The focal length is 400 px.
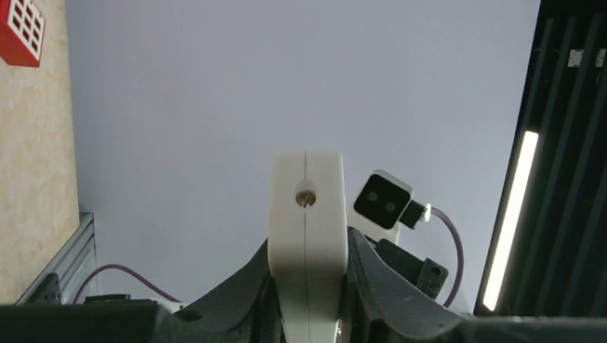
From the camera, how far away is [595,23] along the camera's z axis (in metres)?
1.910

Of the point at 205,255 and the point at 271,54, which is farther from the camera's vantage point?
the point at 205,255

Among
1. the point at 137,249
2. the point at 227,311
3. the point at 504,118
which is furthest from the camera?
the point at 504,118

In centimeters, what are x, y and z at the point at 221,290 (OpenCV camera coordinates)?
(-1.8, 2.7, 9.0)

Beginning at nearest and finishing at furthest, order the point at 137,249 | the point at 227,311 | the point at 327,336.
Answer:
the point at 227,311
the point at 327,336
the point at 137,249

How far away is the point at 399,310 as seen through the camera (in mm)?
80

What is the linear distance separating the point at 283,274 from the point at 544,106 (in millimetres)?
2585

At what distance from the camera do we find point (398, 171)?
906 millimetres

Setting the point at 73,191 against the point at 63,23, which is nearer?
the point at 63,23

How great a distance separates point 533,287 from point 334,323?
2663mm

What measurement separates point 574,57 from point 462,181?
1685 millimetres

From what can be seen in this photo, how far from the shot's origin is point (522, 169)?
2.390m

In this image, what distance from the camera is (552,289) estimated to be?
7.014 ft

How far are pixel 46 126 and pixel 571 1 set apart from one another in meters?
2.416

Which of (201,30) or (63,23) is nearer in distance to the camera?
(63,23)

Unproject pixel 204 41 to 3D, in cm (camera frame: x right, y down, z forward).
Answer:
(-18.4, -24.1, 76.0)

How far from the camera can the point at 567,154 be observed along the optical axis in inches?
82.12

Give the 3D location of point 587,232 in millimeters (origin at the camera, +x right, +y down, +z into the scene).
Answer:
(1383, 299, 1884)

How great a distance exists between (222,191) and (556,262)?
6.608ft

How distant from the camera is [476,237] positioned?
998 millimetres

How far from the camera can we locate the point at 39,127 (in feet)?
1.860

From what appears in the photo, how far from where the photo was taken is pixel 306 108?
83.1 centimetres

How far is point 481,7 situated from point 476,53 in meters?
0.092
